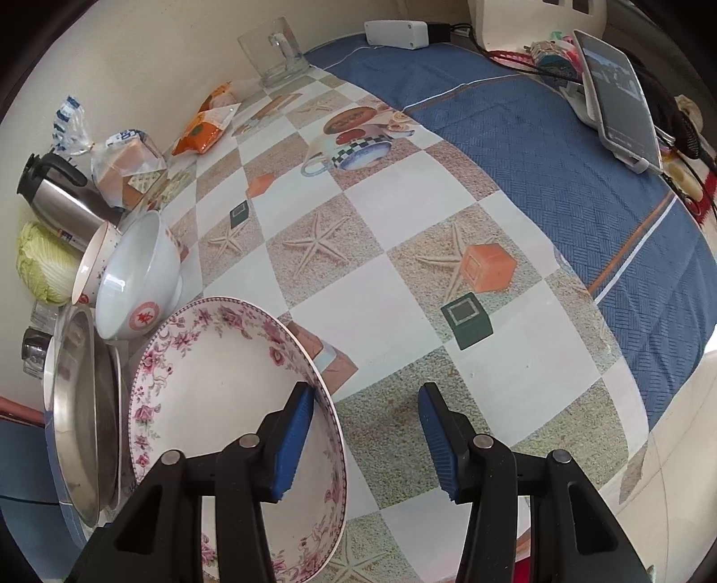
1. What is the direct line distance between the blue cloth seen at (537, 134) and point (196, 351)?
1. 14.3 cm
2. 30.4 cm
2
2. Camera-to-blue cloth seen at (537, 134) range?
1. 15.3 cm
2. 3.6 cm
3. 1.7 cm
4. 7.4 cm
1
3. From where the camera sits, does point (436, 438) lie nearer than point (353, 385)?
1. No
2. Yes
2
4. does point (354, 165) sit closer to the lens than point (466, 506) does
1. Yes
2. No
2
